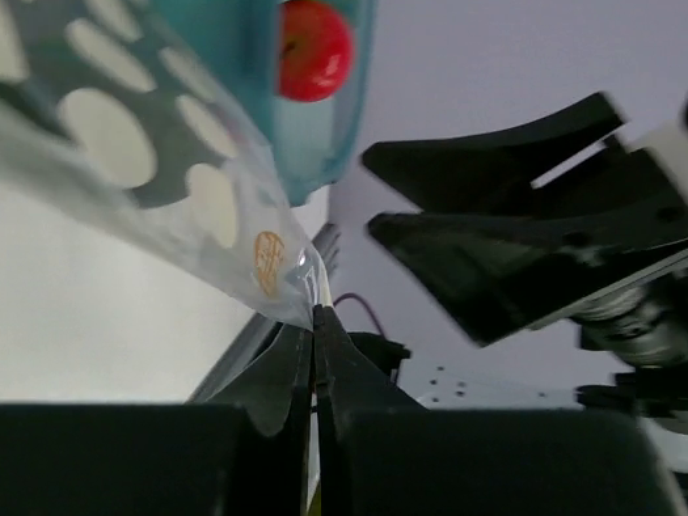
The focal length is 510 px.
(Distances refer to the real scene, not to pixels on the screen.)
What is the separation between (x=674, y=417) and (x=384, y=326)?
0.62 metres

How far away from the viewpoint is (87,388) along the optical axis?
0.930ft

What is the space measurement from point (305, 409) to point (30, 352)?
0.713 feet

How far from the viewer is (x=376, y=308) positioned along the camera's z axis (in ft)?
2.98

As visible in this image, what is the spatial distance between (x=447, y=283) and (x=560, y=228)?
5.1cm

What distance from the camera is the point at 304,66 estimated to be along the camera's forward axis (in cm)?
38.2

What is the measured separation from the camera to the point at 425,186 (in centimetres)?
26.3

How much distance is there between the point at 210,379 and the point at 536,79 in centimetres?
57.3

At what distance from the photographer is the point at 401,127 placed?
0.76 m

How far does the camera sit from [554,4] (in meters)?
0.66

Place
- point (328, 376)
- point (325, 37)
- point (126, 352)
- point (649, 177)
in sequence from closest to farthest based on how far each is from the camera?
1. point (328, 376)
2. point (649, 177)
3. point (126, 352)
4. point (325, 37)

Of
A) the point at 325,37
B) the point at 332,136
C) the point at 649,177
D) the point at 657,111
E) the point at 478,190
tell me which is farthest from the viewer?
the point at 657,111

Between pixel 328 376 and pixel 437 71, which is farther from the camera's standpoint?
pixel 437 71

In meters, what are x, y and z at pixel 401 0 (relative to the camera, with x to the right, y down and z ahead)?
(0.078, -0.351, 0.691)

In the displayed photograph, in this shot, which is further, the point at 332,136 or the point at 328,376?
the point at 332,136

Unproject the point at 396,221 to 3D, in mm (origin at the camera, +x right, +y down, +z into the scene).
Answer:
(21, -15, 207)

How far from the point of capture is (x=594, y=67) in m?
0.67

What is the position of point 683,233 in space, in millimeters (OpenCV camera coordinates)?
(124, -9, 190)

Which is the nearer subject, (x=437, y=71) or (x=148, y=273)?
(x=148, y=273)

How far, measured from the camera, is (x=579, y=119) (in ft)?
0.81

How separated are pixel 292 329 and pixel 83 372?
21.4 centimetres

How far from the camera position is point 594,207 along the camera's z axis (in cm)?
23.4

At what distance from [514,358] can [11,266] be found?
0.82 m
